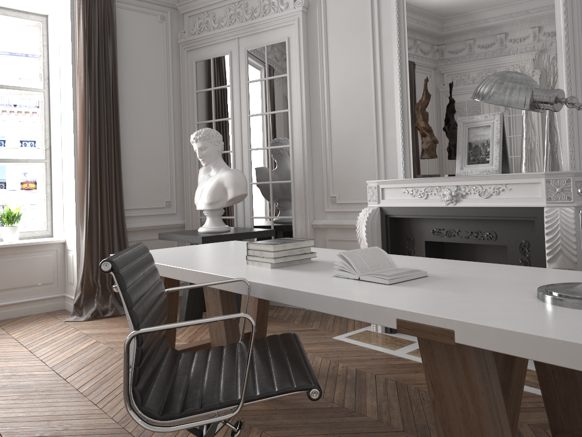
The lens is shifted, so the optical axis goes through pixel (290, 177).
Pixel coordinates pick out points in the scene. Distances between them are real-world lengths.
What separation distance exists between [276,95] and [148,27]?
1.68 m

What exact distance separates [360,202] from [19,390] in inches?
110

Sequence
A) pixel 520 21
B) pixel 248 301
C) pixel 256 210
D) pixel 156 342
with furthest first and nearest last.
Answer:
pixel 256 210 > pixel 520 21 > pixel 248 301 > pixel 156 342

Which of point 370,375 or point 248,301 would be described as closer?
point 248,301

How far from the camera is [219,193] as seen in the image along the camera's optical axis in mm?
4290

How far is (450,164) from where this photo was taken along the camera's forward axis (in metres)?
3.75

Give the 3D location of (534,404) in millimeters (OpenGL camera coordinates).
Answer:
(1189, -1108, -2453)

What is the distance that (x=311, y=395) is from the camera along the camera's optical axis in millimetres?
1363

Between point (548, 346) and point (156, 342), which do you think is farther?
point (156, 342)

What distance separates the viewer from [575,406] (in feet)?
5.66

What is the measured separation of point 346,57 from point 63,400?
3.32 m

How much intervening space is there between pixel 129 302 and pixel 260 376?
44cm

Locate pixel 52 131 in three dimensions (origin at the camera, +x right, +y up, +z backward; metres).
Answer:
(-2.49, 0.48, -5.24)

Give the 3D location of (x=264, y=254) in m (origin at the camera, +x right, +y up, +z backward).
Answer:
(-0.12, -0.34, -2.25)

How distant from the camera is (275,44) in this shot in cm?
478

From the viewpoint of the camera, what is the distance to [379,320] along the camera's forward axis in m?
1.45

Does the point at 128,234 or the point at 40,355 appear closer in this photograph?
the point at 40,355

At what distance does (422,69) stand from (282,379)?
121 inches

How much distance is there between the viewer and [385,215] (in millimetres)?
3738

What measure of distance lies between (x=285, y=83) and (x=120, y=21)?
187cm

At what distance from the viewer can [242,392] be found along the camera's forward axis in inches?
52.1

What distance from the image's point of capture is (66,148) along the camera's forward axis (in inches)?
193

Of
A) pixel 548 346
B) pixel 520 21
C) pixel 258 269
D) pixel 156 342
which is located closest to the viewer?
pixel 548 346
